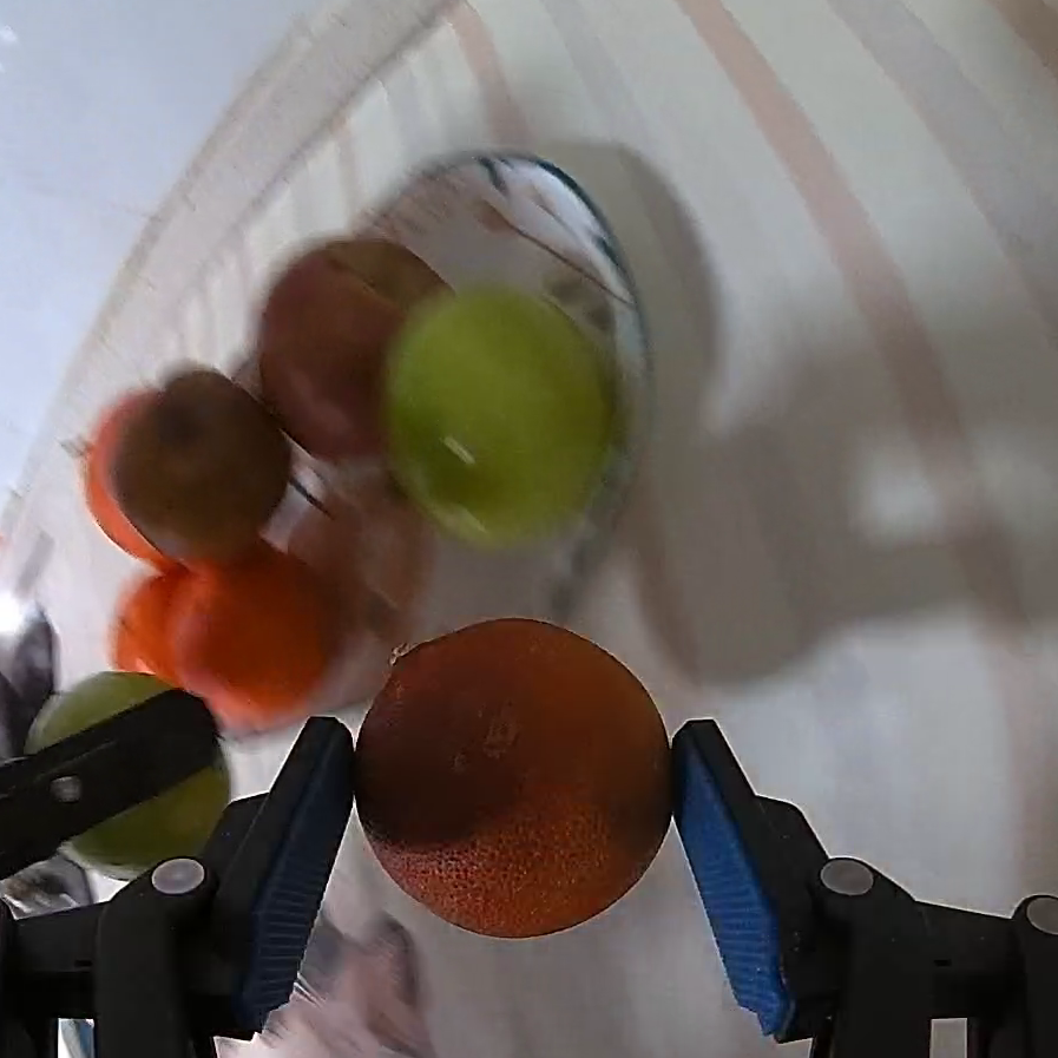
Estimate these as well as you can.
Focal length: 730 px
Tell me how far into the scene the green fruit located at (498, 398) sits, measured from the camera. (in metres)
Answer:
It's 0.159 m away.
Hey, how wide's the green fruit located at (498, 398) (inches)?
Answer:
I'd put it at 2.1 in.
